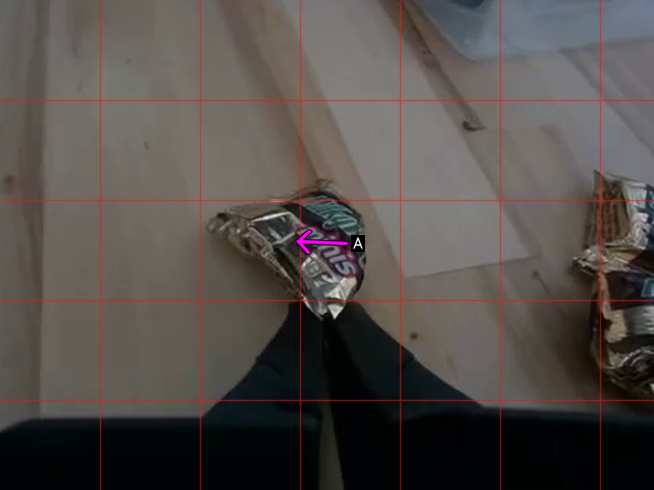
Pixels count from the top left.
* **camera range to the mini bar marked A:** 108mm
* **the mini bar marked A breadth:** 33mm
